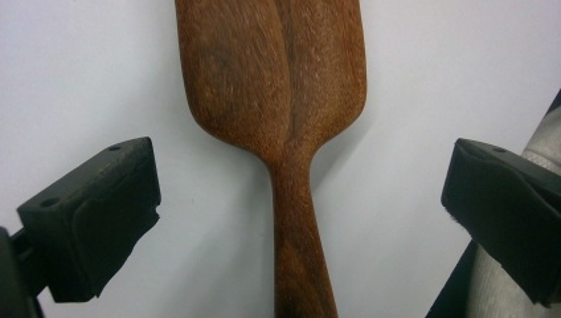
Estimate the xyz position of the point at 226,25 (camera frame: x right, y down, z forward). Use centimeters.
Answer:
(-2.3, -5.6, 12.1)

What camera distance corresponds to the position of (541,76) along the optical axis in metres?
0.185

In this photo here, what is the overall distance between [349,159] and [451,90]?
8.0cm

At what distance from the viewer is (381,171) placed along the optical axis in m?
0.164

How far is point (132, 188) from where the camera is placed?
77 mm

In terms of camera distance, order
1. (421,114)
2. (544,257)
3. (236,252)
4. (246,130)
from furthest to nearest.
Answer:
(421,114)
(236,252)
(246,130)
(544,257)

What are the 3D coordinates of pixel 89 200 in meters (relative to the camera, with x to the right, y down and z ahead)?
(-0.041, 0.009, 0.062)

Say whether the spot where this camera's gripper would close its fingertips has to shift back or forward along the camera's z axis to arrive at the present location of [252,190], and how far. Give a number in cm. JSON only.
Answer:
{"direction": "forward", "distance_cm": 4.6}

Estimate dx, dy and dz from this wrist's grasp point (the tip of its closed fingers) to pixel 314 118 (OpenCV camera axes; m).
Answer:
(0.010, -0.013, 0.015)

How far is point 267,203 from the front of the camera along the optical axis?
0.154 meters

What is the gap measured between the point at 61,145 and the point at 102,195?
0.107 m

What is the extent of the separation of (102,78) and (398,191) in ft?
0.569

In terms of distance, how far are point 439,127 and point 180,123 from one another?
0.493ft

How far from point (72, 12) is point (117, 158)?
5.22 inches

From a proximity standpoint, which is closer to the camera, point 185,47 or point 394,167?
point 185,47

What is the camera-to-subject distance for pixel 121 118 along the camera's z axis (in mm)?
150

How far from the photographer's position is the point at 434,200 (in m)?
0.166

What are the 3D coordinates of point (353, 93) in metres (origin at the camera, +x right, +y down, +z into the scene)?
(0.032, -0.029, 0.126)

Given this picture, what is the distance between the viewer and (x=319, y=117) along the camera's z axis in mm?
123

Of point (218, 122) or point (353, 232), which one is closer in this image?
point (218, 122)

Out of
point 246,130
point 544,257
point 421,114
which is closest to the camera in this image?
point 544,257

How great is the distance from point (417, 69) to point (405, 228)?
0.096 meters

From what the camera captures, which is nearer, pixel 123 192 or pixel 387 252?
pixel 123 192

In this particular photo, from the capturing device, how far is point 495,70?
181 millimetres

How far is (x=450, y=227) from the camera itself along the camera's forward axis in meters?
0.165

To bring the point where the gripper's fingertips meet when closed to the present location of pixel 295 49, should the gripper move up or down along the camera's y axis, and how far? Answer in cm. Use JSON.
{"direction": "up", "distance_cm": 4.1}

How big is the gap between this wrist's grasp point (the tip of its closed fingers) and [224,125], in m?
0.033
